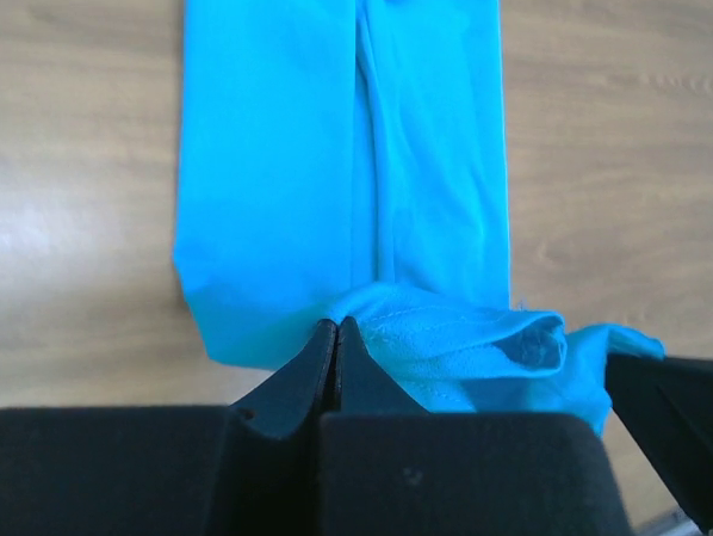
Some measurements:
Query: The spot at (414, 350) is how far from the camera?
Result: 16.0cm
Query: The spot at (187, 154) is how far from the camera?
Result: 24.7cm
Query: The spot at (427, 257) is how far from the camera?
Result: 30.6cm
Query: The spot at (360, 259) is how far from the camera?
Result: 28.9cm
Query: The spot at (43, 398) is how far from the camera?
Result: 22.4cm
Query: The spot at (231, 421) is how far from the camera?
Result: 3.9cm
